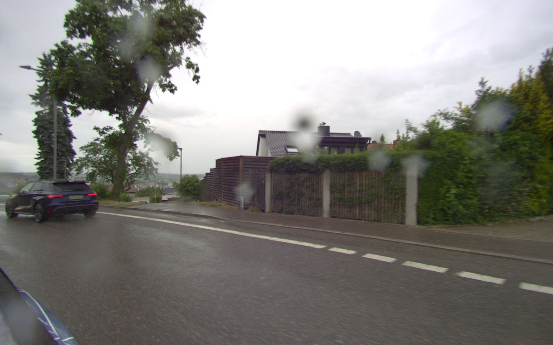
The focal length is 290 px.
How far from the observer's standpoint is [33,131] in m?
27.7

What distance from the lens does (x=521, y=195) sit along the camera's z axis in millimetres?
7960

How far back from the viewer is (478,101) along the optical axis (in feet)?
30.8

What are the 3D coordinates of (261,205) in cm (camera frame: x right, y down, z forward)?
(-40, 124, 1079)

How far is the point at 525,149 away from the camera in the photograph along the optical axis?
802 cm

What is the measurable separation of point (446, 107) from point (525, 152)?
7.63 feet

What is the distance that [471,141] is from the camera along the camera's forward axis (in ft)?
24.9

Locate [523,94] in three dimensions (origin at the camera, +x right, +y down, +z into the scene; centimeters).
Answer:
(755, -224, 862)

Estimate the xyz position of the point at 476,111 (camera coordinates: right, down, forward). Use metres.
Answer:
(6.73, -1.91, 9.46)

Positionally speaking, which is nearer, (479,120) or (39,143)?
(479,120)

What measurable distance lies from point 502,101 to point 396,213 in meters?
4.61

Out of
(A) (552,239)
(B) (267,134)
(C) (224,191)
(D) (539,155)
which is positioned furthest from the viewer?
(B) (267,134)

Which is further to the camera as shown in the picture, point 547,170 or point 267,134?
point 267,134

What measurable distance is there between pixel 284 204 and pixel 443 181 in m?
4.87

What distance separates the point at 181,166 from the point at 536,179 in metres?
18.8

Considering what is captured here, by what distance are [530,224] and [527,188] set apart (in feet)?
5.63

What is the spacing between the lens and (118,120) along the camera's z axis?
56.1 ft

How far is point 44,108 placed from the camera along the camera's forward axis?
2768cm

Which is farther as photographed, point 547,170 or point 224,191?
point 224,191

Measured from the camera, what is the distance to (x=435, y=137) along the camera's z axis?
7.60 metres

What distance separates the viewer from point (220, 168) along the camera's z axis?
45.7 ft

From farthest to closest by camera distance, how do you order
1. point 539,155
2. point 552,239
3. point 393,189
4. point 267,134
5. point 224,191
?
point 267,134, point 224,191, point 539,155, point 393,189, point 552,239

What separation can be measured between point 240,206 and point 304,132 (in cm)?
1871
